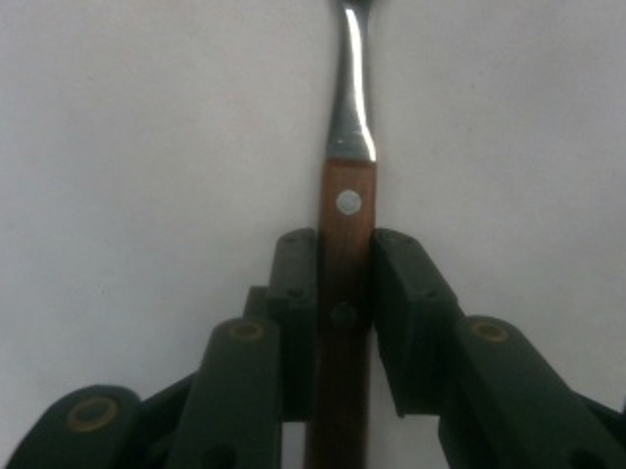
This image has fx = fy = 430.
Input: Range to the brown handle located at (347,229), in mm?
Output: About 90 mm
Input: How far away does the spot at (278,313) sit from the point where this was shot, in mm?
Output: About 69 mm
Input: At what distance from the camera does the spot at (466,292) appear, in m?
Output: About 0.112 m
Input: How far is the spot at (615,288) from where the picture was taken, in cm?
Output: About 11.2 cm
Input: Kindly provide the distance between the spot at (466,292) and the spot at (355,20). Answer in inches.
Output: About 3.0 in
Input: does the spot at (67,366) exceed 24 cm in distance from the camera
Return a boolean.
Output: False
